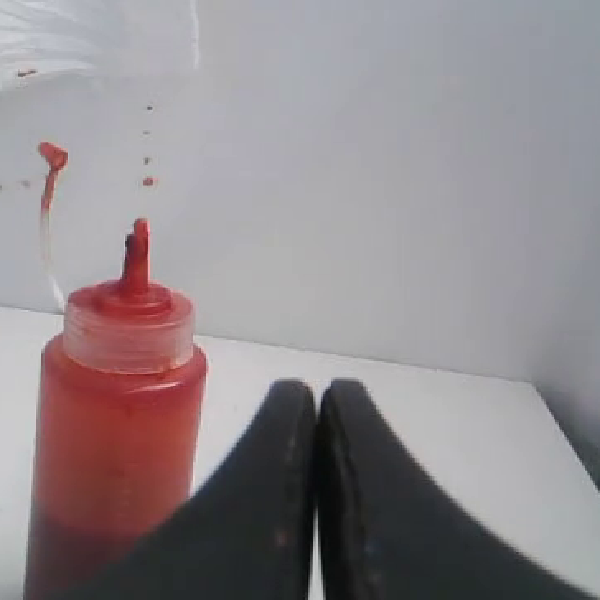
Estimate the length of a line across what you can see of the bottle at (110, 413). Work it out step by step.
Actual size: about 6.8 cm
Edges: (38, 409), (200, 420)
Size in pixels = sqrt((200 - 38)^2 + (420 - 409)^2) = 162 px
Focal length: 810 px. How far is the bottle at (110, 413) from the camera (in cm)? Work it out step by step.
Depth = focal length * actual size / size in pixels = 810 * 6.8 / 162 = 34.0 cm
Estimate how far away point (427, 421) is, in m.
0.663
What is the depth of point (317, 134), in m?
0.685
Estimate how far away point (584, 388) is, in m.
0.717
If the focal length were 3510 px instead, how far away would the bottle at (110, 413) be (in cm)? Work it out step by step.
Depth = focal length * actual size / size in pixels = 3510 * 6.8 / 162 = 147.3 cm
